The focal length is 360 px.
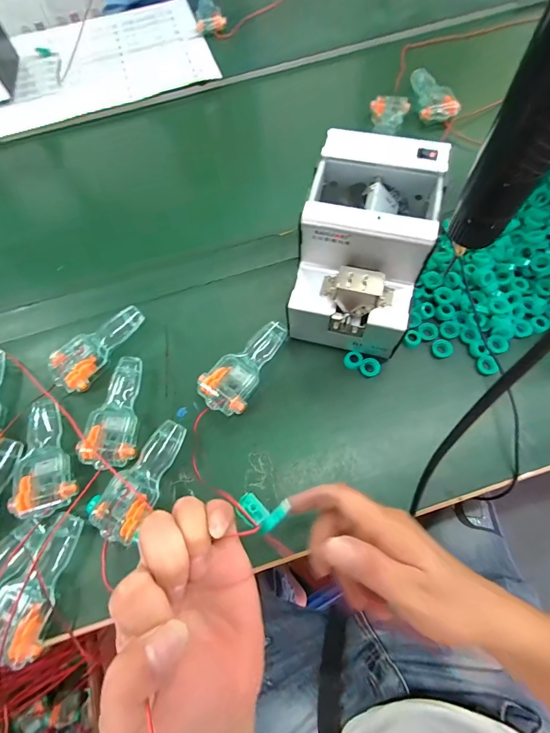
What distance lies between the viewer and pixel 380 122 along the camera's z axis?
0.606m

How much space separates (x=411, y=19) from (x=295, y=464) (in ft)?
3.202

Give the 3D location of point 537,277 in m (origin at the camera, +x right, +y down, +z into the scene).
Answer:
(0.331, -0.112, 0.456)

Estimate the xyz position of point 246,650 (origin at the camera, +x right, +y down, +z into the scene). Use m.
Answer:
(-0.017, 0.168, 0.214)

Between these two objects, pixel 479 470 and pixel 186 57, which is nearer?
pixel 479 470

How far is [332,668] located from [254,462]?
0.264 meters

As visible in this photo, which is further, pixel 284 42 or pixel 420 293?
pixel 284 42

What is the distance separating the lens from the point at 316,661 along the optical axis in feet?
1.417

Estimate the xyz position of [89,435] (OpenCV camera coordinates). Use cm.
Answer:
(-20.0, 7.5, 38.9)

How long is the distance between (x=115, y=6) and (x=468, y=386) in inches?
52.51

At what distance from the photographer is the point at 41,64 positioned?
784mm

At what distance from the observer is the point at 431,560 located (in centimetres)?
23.4

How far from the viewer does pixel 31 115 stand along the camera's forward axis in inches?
26.81

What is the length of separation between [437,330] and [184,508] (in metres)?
0.357

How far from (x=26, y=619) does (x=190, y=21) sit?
3.637 ft

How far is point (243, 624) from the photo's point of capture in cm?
21.9

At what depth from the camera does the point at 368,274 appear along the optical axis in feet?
1.173

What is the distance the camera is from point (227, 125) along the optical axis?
1.046 m

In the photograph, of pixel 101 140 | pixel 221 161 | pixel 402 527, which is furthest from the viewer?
pixel 221 161

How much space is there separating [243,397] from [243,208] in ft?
3.218

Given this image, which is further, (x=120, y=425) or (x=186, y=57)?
(x=186, y=57)

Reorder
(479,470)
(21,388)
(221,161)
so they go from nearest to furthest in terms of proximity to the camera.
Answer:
(479,470), (21,388), (221,161)

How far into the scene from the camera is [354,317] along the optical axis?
1.230 feet
